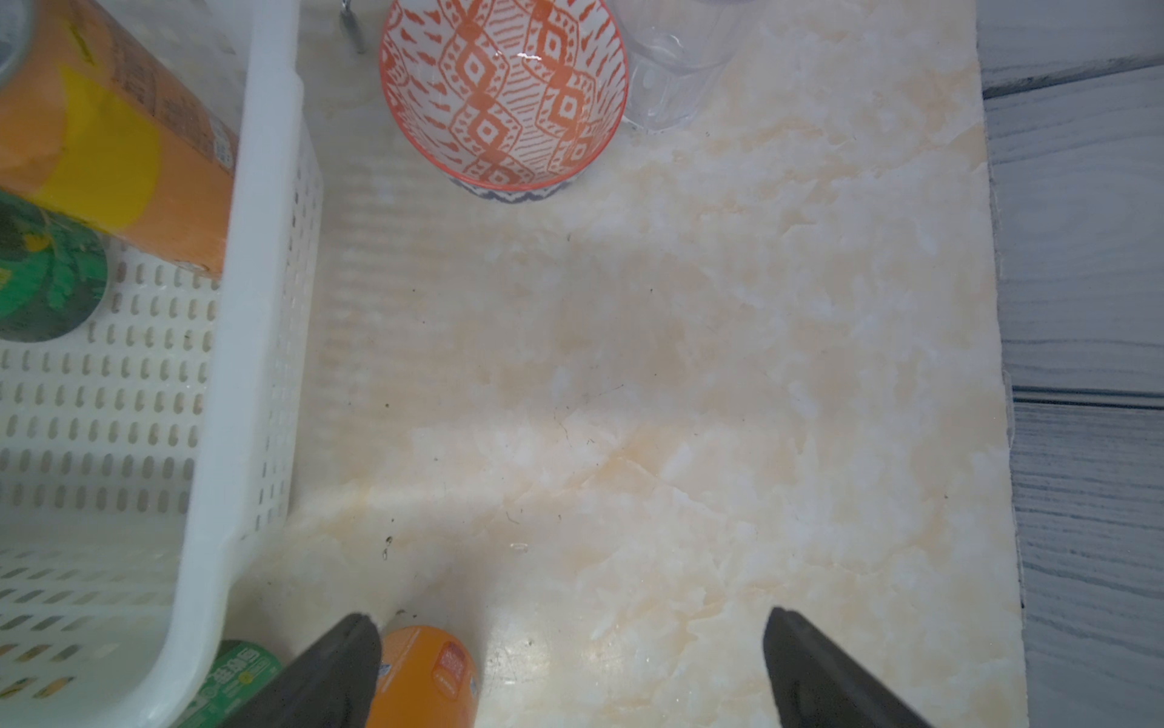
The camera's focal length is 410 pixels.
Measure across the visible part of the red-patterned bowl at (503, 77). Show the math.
Actual span ≈ 11.2 cm
Edge pixels: (387, 101), (625, 101)
Span in pixels = 625 - 387 = 238 px
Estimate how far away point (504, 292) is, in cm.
23.8
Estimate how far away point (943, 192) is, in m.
0.272
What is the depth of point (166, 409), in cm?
21.1
